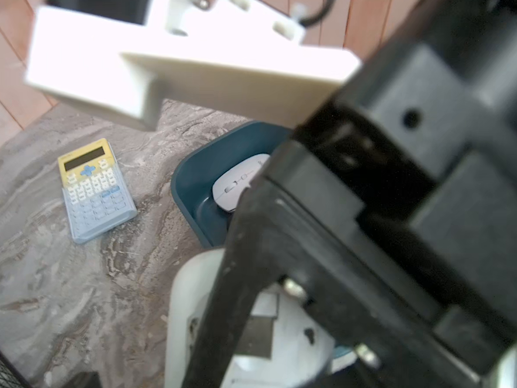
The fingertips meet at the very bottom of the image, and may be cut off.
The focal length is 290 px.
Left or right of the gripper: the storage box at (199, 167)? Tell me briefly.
My answer: left.
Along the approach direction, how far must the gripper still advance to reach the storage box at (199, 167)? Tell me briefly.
Around 270 millimeters to go.
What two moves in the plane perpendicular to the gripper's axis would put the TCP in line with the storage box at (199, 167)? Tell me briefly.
The gripper should go 42 millimeters left and 24 millimeters down.
